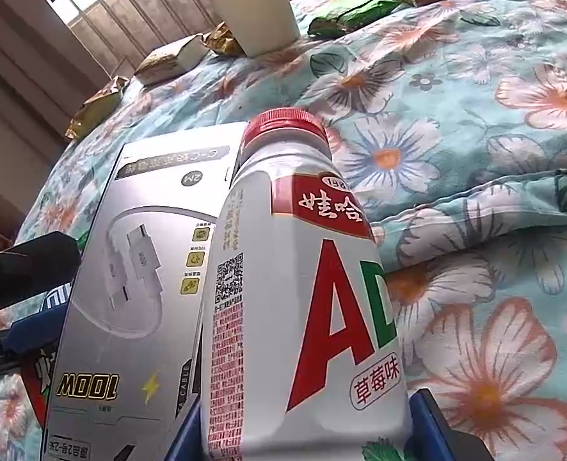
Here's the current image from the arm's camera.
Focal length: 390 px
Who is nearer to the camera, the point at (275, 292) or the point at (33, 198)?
The point at (275, 292).

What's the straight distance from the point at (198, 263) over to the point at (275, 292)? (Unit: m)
0.060 metres.

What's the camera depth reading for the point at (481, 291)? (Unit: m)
0.138 metres.

